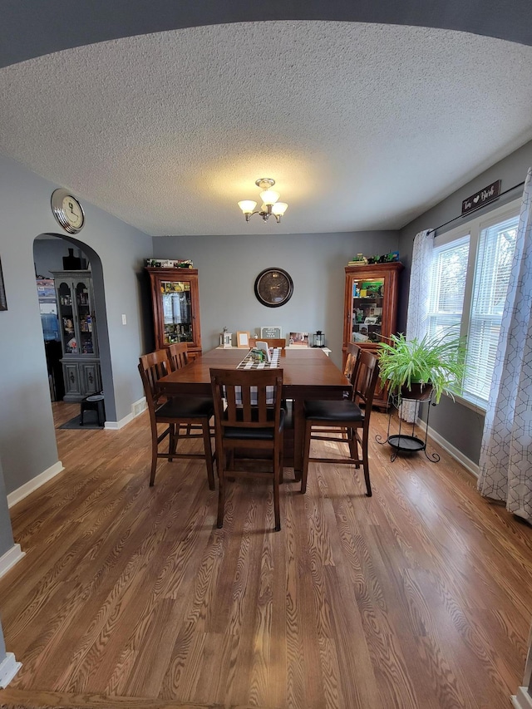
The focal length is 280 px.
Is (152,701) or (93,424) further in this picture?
(93,424)

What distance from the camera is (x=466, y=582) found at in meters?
1.40

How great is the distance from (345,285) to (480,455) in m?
2.63

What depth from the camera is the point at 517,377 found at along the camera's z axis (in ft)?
6.02

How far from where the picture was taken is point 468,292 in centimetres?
245

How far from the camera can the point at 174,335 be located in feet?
13.9

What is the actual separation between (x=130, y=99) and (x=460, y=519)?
3.08 metres

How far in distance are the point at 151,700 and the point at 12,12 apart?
85.8 inches

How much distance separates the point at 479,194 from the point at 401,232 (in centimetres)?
167

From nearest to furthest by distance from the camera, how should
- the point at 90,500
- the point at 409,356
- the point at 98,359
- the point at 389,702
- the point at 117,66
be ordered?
the point at 389,702 → the point at 117,66 → the point at 90,500 → the point at 409,356 → the point at 98,359

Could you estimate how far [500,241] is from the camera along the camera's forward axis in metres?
2.15

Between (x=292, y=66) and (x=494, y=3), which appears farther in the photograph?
(x=292, y=66)

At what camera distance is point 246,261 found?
4219mm

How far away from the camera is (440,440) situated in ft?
9.45

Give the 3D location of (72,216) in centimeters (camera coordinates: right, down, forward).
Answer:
(-178, -127, 260)

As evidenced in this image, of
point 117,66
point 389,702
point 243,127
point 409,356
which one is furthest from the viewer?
point 409,356

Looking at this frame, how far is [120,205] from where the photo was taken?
117 inches

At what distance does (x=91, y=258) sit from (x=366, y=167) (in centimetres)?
282

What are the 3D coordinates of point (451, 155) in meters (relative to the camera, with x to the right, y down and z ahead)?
(1.33, -1.42, 2.02)

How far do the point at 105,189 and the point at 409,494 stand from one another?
142 inches

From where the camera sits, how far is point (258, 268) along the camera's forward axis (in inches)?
166

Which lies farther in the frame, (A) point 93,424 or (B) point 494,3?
(A) point 93,424

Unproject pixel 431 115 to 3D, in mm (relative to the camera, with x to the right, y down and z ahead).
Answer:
(928, -1342, 1589)
